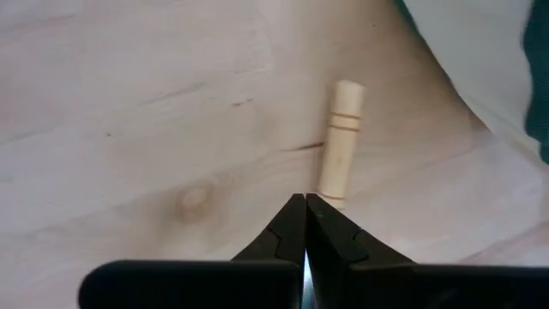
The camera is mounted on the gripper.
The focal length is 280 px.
**Question:** Report the depth value at pixel (96, 107).
**Answer:** about 14.3 centimetres

**Question:** Is pixel (179, 257) less than 10 centimetres out from the lens?
**Answer:** no

**Question:** What's the depth of pixel (206, 40) in this frame?
**Answer:** about 14.8 centimetres

**Question:** How much distance separates the camera from pixel (289, 190)?
**Answer:** about 18.1 centimetres

**Question:** What is the distance between the camera and pixel (383, 175)?
**Answer:** about 19.7 centimetres

**Question:** Compute the norm of the vector from pixel (334, 148) to pixel (96, 107).
**Answer:** about 13.9 centimetres

**Question:** Say whether pixel (334, 148) sits closer to the lens than pixel (302, 219) does.
**Answer:** no

